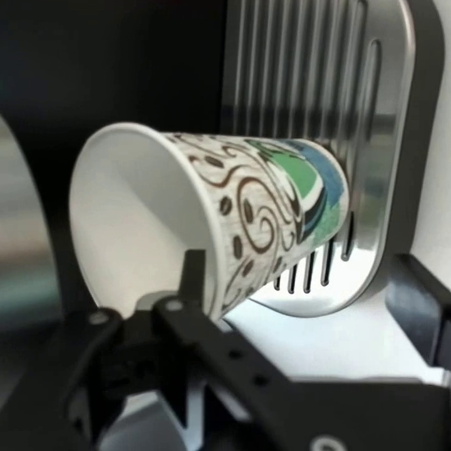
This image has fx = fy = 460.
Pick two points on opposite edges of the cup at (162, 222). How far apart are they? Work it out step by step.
Actual size ≈ 12.2 cm
Edge pixels: (70, 214), (328, 239)
Size in the image = √((328 - 70)² + (239 - 214)²) = 259 px
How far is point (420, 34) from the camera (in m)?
0.206
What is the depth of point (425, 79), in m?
0.214
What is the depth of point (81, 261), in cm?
21.2
